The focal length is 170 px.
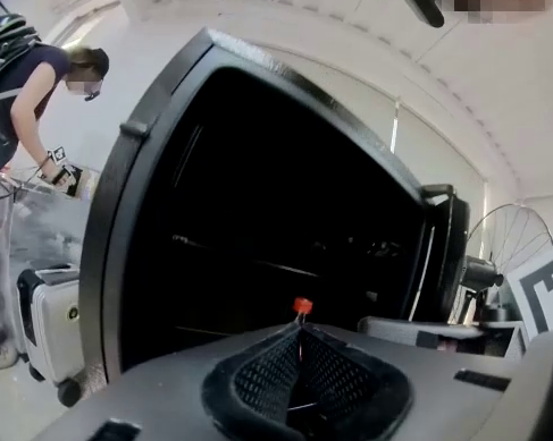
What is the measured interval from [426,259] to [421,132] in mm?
1857

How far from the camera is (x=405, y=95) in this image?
1.19 m

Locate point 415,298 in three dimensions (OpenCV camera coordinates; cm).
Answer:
(22.1, 12.4, 20.5)

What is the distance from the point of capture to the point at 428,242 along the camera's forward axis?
0.684 ft

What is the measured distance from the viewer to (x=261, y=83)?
5.44 inches

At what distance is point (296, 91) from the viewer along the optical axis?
0.15m

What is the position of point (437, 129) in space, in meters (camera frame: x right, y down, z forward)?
(1.663, -1.032, 1.263)

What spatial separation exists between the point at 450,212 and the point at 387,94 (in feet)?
5.86

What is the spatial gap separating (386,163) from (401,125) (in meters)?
1.67

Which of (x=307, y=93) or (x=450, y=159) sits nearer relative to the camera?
(x=307, y=93)

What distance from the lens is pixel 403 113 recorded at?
126.3 centimetres

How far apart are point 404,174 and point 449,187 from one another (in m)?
0.08

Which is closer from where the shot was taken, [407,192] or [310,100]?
[310,100]

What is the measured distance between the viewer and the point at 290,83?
144mm

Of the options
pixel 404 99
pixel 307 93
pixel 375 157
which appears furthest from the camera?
pixel 404 99

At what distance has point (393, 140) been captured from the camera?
1.22 m

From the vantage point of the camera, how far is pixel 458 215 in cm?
17.8
